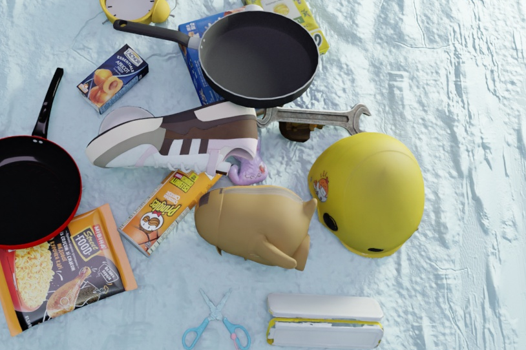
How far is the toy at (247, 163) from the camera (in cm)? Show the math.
Edge pixels: (240, 148), (249, 185)
Actual size across the view ≈ 7.1 cm
Size in pixels = √((249 − 240)² + (185 − 148)²) = 38 px
Focal length ≈ 590 px
Depth = focal length × actual size / size in pixels = 590 × 7.1 / 38 = 110.2 cm
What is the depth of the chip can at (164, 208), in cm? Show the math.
Edge pixels: (219, 174), (144, 255)
Actual size across the view ≈ 19.7 cm
Size in pixels = √((219 − 144)² + (255 − 174)²) = 110 px
Depth = focal length × actual size / size in pixels = 590 × 19.7 / 110 = 105.7 cm
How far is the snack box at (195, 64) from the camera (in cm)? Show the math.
Edge pixels: (179, 31), (260, 7)
Actual size across the view ≈ 16.3 cm
Size in pixels = √((260 − 179)² + (31 − 7)²) = 84 px
Depth = focal length × actual size / size in pixels = 590 × 16.3 / 84 = 114.5 cm
